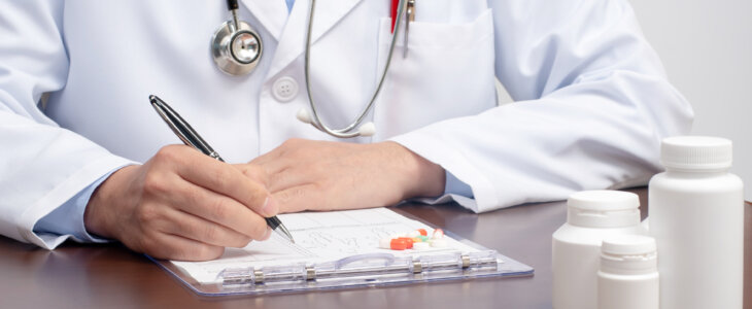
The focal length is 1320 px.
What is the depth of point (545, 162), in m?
1.078
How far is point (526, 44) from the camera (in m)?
1.261
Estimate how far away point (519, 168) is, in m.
1.073
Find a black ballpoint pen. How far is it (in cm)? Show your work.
Location: (202, 147)
Edges: (149, 96), (294, 242)
Span in pixels = sqrt((294 - 149)^2 + (242 - 96)^2) = 206 px
Actual span: about 13.9 cm
Depth = focal length * actual span / span in pixels = 1320 * 13.9 / 206 = 89.1 cm
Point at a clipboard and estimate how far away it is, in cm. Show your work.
Location: (354, 267)
Edges: (157, 264), (531, 267)
Span in pixels = sqrt((531 - 157)^2 + (267 - 264)^2) = 374 px
Actual span: about 22.7 cm
Depth = focal length * actual span / span in pixels = 1320 * 22.7 / 374 = 80.1 cm
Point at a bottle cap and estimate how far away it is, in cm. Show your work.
Location: (695, 152)
Edges: (660, 152), (731, 153)
Span in pixels = sqrt((731 - 660)^2 + (153 - 152)^2) = 71 px
Actual span: about 3.6 cm
Depth = focal length * actual span / span in pixels = 1320 * 3.6 / 71 = 66.9 cm
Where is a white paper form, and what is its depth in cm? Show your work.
Location: (318, 241)
Edges: (174, 264), (477, 249)
Span in pixels = sqrt((477 - 174)^2 + (264 - 249)^2) = 303 px
Actual span: about 20.4 cm
Depth = focal length * actual span / span in pixels = 1320 * 20.4 / 303 = 88.9 cm
